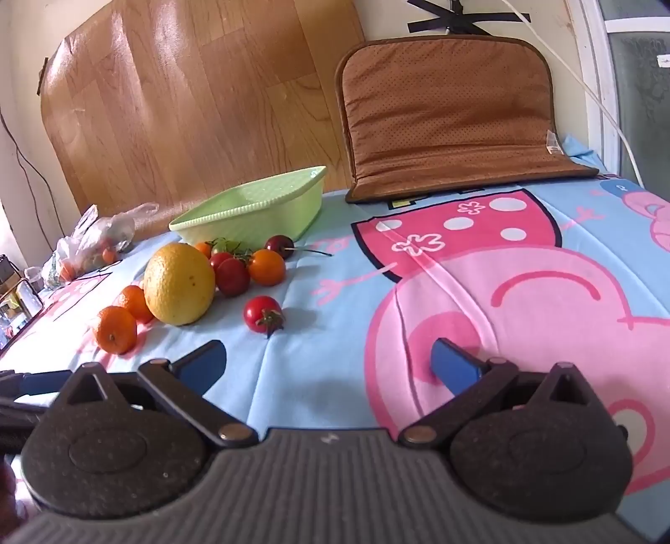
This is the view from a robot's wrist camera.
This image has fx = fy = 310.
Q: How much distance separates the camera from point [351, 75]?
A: 41.1 cm.
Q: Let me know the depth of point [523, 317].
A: 14.8 cm.
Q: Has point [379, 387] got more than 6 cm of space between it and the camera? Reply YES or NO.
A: YES.
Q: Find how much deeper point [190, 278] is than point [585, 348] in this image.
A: 9.5 cm.
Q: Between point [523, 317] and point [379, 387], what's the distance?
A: 8.9 cm.
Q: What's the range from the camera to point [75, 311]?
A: 32.6 cm.
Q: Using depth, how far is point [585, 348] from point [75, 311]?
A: 52.7 cm.
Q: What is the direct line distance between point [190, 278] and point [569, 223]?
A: 31.4 cm.
